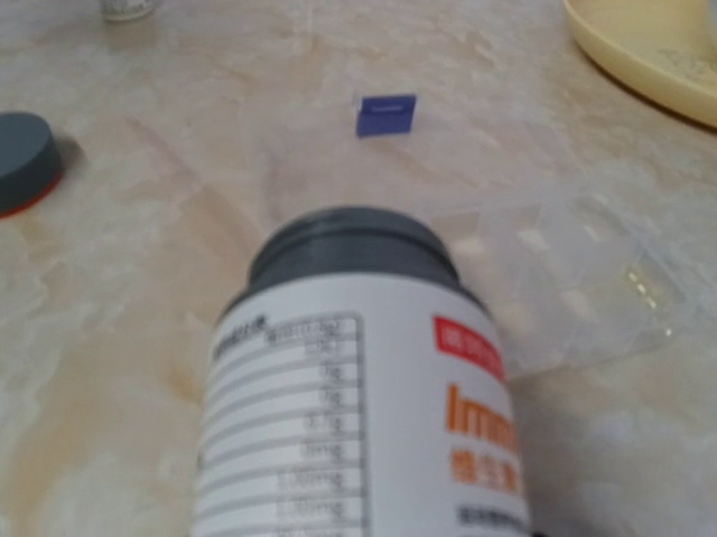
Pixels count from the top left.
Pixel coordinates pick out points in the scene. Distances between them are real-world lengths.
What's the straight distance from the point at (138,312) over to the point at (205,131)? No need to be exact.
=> 102 millimeters
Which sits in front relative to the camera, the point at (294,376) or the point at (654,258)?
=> the point at (294,376)
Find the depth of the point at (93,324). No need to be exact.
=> 167 millimeters
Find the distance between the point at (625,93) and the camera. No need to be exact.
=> 297 millimeters
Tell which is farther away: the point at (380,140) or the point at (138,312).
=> the point at (380,140)
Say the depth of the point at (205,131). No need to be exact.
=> 242 millimeters
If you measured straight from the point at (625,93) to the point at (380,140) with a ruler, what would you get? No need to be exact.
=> 157 millimeters
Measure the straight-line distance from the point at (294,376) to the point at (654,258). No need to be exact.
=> 180 millimeters
